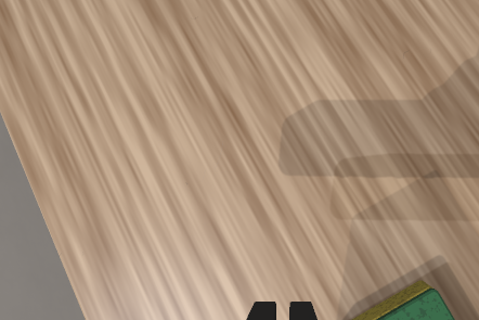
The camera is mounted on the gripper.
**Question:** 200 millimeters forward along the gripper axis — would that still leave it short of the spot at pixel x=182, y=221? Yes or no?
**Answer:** No.

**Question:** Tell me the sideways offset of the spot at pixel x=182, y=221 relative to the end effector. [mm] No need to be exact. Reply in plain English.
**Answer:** Something like 65 millimeters left.

